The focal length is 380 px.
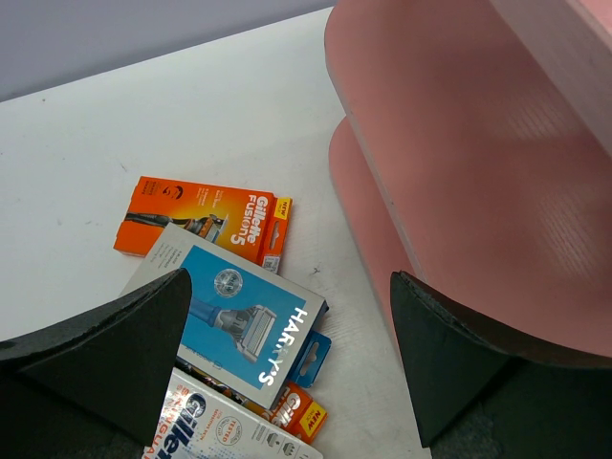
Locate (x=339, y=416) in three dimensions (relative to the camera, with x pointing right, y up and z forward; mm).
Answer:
(36, -181, 370)

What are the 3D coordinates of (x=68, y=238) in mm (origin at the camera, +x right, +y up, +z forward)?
(-301, -6, 476)

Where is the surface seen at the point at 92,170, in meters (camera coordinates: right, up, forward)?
(-0.292, 0.087, 0.514)

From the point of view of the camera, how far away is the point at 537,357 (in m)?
0.067

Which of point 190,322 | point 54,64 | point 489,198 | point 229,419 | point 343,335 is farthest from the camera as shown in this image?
point 54,64

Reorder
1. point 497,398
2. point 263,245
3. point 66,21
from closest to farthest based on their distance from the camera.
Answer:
1. point 497,398
2. point 263,245
3. point 66,21

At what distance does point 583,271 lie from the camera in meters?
0.214

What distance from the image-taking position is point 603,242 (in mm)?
219

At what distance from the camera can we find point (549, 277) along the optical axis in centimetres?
21.3

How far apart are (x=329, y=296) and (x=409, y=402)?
0.433 ft

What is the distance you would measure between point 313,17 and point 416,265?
510mm

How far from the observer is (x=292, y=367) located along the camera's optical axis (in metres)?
0.339

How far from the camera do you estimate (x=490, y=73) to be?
0.904 feet

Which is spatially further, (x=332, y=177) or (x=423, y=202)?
(x=332, y=177)

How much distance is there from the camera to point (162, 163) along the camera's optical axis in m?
0.506

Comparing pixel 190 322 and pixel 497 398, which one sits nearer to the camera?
pixel 497 398

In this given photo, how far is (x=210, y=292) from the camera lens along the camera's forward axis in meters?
0.370

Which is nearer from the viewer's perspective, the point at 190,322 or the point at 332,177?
the point at 190,322

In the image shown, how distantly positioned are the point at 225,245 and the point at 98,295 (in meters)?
0.167

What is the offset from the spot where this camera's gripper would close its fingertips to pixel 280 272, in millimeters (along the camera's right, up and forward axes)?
(-22, -27, 283)

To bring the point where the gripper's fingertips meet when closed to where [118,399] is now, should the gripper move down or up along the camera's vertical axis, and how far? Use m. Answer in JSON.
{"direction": "down", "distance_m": 0.024}

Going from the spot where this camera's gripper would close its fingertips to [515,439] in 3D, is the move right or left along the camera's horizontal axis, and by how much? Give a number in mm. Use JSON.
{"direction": "right", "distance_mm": 42}

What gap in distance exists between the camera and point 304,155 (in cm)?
49.0

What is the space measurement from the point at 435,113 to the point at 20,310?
501mm

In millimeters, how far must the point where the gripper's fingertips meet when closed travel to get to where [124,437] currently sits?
76

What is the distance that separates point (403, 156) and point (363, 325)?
0.211 meters

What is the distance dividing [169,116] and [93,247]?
21.1 centimetres
